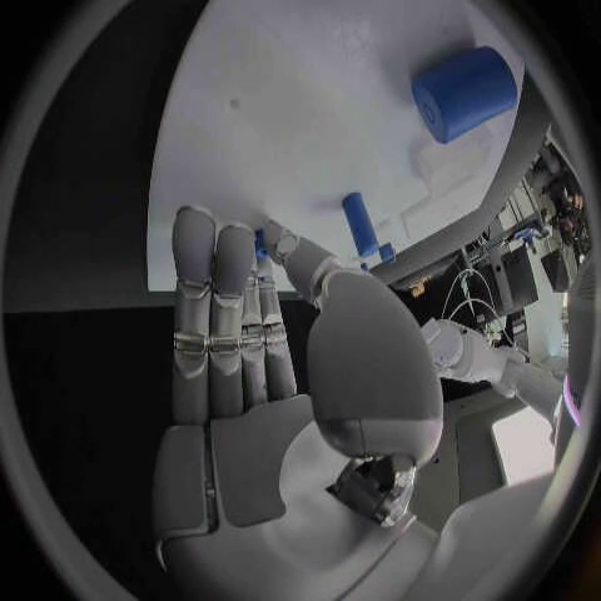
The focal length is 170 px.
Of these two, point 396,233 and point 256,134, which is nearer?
point 256,134

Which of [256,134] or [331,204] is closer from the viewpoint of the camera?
[256,134]

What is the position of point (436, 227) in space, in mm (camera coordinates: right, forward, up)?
(246, 222, 101)

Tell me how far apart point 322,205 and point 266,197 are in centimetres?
5.2

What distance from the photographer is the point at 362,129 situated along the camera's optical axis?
0.078 m

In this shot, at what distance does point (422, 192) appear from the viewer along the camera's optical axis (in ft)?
0.454

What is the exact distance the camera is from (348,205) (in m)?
0.119

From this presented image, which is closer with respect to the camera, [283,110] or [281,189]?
[283,110]

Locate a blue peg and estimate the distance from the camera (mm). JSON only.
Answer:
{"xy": [362, 224], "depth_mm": 113}

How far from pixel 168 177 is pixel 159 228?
41 millimetres

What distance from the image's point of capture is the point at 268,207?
0.401ft

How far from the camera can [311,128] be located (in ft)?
0.246

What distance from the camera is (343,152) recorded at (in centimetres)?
9.2

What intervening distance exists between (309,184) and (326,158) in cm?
2.1

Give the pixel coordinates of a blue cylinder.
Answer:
(465, 92)

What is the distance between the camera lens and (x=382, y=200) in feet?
0.477

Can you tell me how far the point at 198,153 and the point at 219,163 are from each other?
1.3 cm

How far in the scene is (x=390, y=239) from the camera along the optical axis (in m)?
0.229

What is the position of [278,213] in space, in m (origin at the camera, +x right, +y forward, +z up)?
(-0.014, 0.132, 0.057)
